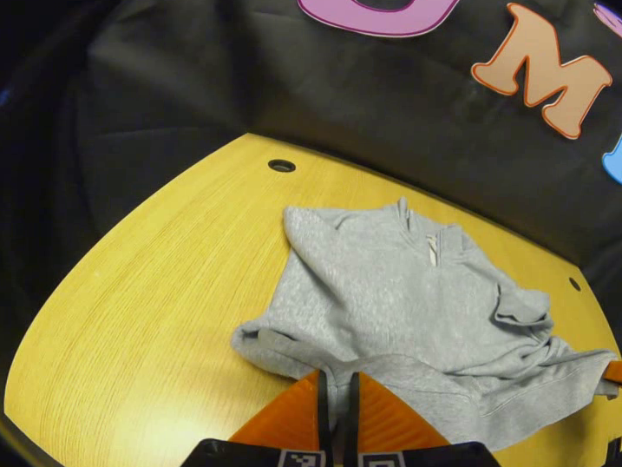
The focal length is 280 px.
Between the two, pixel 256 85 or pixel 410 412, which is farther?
pixel 256 85

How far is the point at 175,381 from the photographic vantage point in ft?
0.613

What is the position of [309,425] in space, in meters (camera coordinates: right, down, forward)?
(-0.003, 0.081, 0.081)

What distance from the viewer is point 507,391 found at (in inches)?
7.41

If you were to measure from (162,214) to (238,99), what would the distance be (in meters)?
0.335

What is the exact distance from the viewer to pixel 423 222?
0.455 meters

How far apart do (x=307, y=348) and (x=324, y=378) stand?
6.0 centimetres

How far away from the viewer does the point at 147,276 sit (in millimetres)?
268

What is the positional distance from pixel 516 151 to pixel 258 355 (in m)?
0.603

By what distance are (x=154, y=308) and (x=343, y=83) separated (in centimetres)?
50.3

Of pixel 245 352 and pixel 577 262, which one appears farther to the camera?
pixel 577 262

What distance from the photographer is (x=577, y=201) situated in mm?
416

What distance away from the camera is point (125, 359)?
18.7 cm

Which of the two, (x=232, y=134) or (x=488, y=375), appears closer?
(x=488, y=375)

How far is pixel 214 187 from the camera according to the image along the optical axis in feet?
1.421

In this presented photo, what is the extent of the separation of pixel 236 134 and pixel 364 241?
430 millimetres

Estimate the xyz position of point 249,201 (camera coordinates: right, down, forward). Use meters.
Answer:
(-0.095, -0.056, 0.419)

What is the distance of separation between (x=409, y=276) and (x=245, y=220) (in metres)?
0.236

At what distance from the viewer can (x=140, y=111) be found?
46.4 centimetres

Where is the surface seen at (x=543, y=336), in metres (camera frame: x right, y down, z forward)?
(0.302, 0.146, 0.244)

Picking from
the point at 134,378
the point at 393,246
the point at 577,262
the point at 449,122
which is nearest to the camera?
the point at 134,378

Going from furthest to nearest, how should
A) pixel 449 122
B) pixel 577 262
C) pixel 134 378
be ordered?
1. pixel 577 262
2. pixel 449 122
3. pixel 134 378

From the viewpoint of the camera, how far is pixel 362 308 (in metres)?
0.254
